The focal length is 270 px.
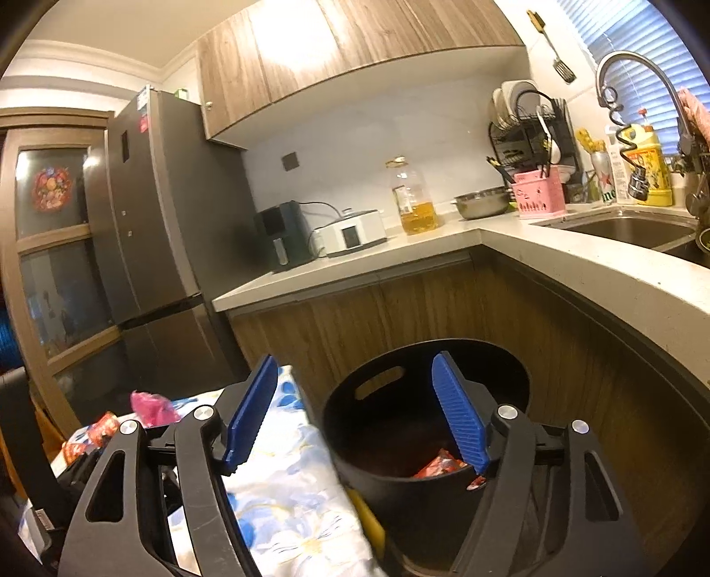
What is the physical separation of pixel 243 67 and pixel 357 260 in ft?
3.597

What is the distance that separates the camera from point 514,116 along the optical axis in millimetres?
764

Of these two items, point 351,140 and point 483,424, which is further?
point 351,140

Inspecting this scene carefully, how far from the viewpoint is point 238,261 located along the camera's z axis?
1191mm

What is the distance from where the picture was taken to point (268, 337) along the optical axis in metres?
0.993

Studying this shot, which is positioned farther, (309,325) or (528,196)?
(309,325)

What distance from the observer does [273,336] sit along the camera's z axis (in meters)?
0.986

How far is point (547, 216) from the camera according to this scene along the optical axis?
580 mm

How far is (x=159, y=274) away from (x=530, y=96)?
5.298 ft

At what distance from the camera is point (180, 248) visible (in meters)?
0.859

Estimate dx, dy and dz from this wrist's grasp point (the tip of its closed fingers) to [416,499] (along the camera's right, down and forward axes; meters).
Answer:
(0.049, 0.127, 0.036)

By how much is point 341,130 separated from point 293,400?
1300mm

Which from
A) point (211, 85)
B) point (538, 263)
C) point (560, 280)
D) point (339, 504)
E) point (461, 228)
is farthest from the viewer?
point (211, 85)

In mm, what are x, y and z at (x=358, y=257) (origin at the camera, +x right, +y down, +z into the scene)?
(16, -103, 864)

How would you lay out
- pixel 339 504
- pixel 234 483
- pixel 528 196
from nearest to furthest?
pixel 339 504, pixel 234 483, pixel 528 196

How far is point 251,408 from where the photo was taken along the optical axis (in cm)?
8.6

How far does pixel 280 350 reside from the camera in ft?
3.271

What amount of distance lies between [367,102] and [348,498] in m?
1.533

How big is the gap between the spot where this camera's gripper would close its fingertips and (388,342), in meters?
0.795

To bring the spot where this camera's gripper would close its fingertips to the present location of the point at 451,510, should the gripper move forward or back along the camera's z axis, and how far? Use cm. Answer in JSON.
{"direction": "forward", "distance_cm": 4.3}

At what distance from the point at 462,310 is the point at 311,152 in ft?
3.569

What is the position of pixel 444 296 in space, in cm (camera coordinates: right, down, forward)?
(28.5, 2.0, 82.7)

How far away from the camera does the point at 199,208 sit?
0.982 m

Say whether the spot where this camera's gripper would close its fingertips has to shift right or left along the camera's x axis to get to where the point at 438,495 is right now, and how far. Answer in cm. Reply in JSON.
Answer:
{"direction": "right", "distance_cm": 6.5}

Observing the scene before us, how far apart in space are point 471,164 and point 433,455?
1289 millimetres

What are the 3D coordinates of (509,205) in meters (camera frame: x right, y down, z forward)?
(0.677, -0.367, 1.013)

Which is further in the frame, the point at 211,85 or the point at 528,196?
the point at 211,85
